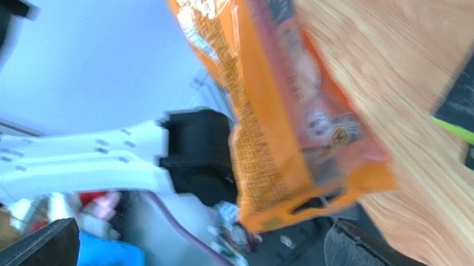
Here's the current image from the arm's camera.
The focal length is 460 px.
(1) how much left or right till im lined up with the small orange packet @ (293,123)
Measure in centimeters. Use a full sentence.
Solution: The horizontal offset in the image from the tool tip to the small orange packet @ (293,123) is 3.8 centimeters right.
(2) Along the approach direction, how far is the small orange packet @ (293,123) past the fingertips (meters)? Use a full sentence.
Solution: Counting only the direction the gripper points, the small orange packet @ (293,123) is ahead of the jaw tips by 0.053 meters.
